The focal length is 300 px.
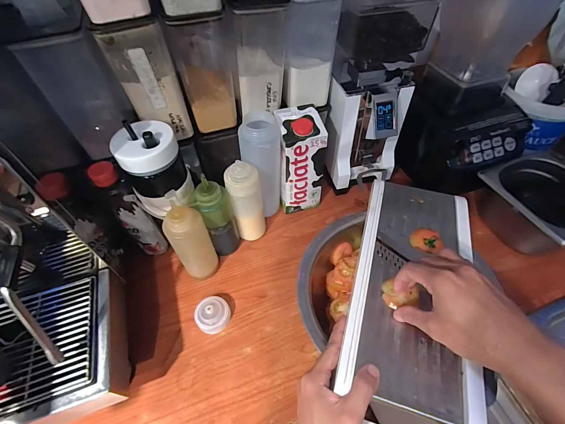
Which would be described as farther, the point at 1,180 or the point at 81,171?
the point at 81,171

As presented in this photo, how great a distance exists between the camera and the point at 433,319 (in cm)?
29.4

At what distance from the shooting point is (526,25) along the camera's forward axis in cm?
46.4

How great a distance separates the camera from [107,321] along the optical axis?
39.0 centimetres

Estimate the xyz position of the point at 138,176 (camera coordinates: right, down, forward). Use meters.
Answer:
(-0.209, -0.051, 0.432)

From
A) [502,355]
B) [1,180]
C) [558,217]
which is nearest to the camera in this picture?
[502,355]

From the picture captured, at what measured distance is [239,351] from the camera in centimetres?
46.2

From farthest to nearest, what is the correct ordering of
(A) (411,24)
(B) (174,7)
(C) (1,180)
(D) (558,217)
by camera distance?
(D) (558,217), (A) (411,24), (B) (174,7), (C) (1,180)

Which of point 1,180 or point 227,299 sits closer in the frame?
point 1,180

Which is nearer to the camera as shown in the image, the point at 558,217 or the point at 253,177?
the point at 253,177

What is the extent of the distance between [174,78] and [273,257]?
1.113 ft

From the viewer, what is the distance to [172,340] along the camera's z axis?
1.560 feet

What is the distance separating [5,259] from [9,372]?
16.2 cm

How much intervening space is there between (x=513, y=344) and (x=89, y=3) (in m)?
0.530

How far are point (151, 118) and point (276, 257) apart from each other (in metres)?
0.315

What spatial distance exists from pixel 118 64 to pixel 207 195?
0.204 metres

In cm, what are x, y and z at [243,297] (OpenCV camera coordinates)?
(-6.7, 14.8, 51.6)

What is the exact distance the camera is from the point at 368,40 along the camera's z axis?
0.434 meters

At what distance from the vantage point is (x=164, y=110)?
447mm

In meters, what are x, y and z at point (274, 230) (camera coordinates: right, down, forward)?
(-0.017, 0.038, 0.603)

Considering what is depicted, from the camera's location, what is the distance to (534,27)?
0.466 metres

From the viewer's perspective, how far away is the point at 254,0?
390 mm

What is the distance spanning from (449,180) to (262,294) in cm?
43.2
